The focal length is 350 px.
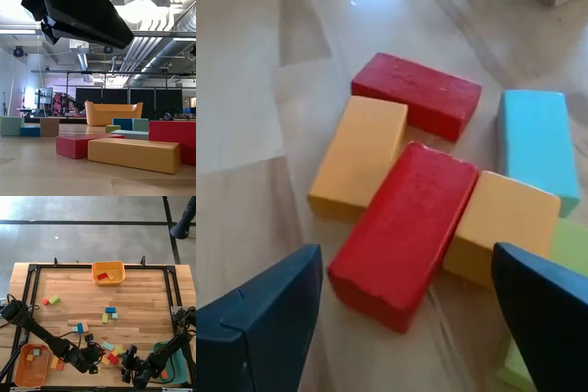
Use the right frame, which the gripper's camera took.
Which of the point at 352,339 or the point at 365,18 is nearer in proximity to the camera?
the point at 352,339

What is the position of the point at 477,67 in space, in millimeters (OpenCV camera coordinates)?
(49, -75, 208)

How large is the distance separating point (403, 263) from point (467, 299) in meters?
0.037

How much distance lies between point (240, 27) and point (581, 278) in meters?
0.244

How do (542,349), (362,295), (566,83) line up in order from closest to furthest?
(542,349)
(362,295)
(566,83)

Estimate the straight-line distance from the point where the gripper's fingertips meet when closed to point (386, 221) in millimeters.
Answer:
17

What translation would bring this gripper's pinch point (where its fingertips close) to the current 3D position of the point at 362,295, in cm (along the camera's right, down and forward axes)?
(-1.6, 1.3, 0.3)

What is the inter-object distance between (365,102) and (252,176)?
0.209 ft

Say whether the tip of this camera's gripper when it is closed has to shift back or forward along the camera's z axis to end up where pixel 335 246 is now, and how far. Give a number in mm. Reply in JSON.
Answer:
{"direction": "forward", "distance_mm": 36}

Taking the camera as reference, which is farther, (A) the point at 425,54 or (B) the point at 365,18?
(B) the point at 365,18

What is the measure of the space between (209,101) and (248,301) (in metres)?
0.161

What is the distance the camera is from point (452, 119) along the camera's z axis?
6.56 inches

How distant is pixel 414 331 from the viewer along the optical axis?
0.128 m

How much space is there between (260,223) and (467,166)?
8.9cm

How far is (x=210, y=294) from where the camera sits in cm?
13.4

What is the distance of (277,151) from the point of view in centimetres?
17.3

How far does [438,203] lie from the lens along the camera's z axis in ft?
0.407

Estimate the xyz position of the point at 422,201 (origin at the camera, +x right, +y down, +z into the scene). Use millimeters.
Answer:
(10, 2, 125)

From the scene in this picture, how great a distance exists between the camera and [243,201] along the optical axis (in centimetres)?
15.7

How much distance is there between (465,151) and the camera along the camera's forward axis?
0.568 feet

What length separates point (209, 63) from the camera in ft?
0.689

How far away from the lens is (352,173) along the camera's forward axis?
0.481ft

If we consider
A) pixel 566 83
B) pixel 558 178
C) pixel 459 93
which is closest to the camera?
pixel 558 178

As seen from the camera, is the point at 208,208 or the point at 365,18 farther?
the point at 365,18

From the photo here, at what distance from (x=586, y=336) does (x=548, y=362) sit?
0.017 meters

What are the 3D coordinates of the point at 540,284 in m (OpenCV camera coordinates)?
(0.033, 0.020, 0.080)

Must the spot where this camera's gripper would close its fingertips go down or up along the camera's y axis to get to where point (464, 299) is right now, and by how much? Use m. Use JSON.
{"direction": "down", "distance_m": 0.020}
